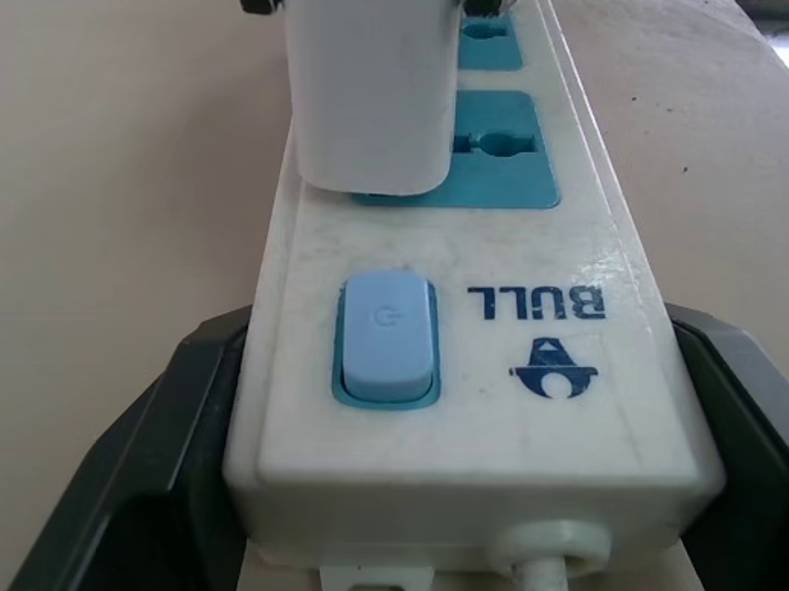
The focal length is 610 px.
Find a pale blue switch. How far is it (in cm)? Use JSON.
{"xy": [386, 337], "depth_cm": 7.4}
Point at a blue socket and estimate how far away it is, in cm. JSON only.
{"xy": [514, 178], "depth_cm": 9.7}
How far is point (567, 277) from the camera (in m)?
0.084
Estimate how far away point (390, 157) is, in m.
0.087
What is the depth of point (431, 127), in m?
0.084
